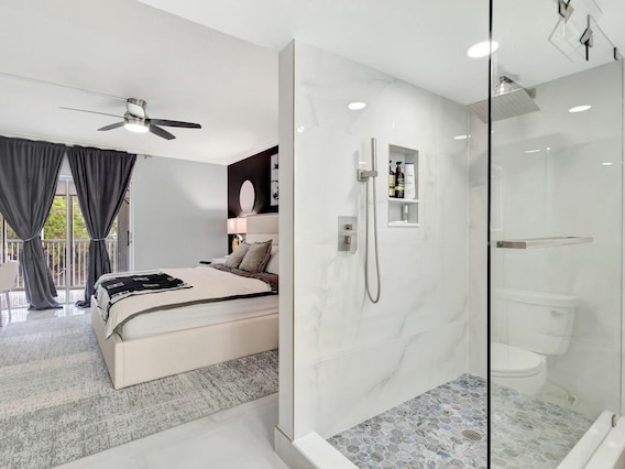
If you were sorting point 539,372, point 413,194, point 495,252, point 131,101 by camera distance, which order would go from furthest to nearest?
point 131,101
point 413,194
point 539,372
point 495,252

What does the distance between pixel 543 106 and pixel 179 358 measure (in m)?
2.86

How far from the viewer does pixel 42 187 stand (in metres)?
4.45

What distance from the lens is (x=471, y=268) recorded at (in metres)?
2.65

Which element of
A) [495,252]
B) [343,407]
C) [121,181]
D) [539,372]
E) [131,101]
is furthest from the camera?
[121,181]

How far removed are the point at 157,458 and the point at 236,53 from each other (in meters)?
2.63

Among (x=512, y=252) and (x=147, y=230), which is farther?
(x=147, y=230)

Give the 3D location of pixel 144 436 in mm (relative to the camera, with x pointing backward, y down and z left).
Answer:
(-1823, 1170, 975)

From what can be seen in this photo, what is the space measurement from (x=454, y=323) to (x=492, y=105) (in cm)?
185

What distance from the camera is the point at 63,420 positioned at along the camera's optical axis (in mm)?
1932

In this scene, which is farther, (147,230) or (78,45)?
(147,230)

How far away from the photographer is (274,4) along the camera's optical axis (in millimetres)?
1375

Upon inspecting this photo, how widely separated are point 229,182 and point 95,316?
344cm

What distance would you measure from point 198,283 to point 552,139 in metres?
2.93

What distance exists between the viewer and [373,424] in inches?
77.6

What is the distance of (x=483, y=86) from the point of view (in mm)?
2242

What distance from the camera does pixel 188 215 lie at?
577 centimetres

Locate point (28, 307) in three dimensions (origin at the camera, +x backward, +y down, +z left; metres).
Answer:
(-4.45, 1.05, 4.09)

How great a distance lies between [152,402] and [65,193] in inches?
170

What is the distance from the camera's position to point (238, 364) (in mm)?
2804

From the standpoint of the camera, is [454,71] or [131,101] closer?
[454,71]

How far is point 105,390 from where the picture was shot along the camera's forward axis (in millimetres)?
2301

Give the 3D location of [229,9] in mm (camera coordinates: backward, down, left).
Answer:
(-1380, -976, 363)
